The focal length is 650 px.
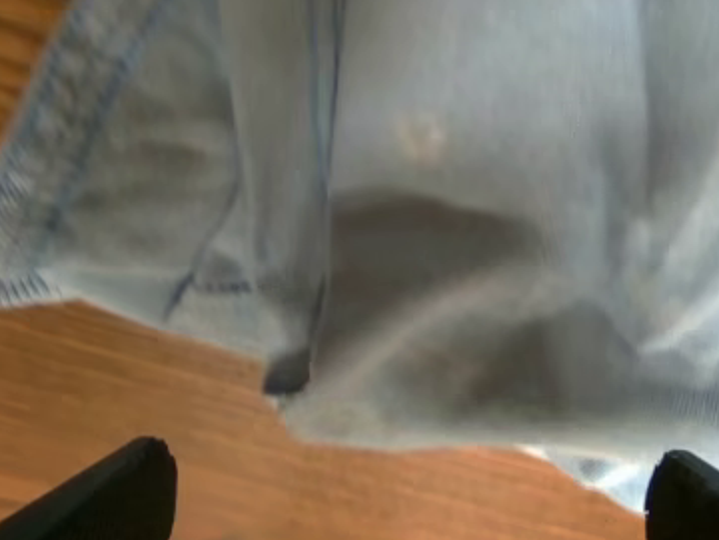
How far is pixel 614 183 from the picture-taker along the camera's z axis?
0.124m

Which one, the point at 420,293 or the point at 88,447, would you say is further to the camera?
the point at 88,447

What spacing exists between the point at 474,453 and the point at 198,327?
78 millimetres

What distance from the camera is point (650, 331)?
0.141 m

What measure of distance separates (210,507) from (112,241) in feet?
0.313

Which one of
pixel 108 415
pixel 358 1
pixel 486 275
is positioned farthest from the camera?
pixel 108 415

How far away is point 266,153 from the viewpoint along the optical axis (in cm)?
13.2

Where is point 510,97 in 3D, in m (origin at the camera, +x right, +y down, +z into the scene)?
(0.028, -0.032, 0.117)

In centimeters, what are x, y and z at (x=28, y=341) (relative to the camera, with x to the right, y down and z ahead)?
(-8.3, 1.8, 17.3)

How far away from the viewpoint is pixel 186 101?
0.129 metres

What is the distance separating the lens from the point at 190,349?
16.6 cm

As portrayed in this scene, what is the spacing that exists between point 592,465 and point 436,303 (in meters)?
0.065

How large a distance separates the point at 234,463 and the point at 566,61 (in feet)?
0.456

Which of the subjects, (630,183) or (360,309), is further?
(360,309)

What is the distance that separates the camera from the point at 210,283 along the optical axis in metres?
0.152

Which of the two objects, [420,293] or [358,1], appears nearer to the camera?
[358,1]

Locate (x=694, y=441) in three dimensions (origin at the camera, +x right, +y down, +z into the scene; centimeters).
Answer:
(8.3, 4.2, 15.5)

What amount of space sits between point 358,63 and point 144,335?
89 mm

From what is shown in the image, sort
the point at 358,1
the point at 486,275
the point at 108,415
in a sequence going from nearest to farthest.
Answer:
the point at 358,1
the point at 486,275
the point at 108,415

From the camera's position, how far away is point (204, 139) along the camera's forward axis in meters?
0.132

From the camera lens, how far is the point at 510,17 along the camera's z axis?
0.109 m

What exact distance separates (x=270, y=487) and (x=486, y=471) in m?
0.063

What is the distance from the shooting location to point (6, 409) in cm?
18.9
